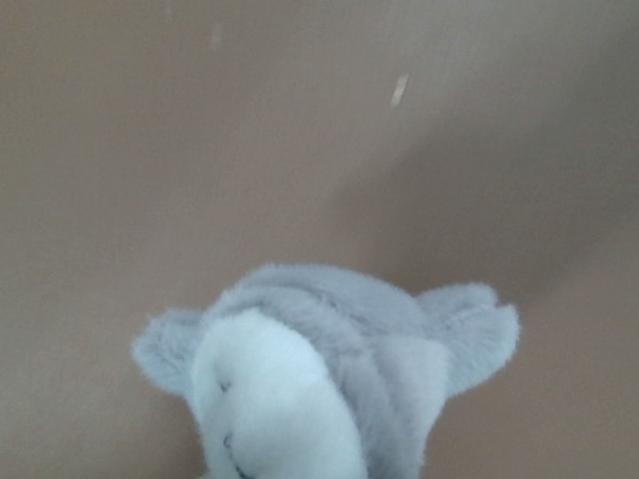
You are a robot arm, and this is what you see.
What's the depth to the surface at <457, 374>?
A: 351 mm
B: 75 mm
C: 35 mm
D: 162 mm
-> D
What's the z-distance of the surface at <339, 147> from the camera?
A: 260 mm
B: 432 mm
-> A
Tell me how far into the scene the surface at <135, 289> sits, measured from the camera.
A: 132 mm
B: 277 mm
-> B
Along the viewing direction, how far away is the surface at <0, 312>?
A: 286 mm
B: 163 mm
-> A
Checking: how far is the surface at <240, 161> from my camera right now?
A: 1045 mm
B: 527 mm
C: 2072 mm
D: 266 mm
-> D
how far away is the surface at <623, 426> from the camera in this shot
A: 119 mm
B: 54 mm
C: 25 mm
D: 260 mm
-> D
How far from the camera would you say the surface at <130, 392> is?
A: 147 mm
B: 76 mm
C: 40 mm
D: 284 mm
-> D
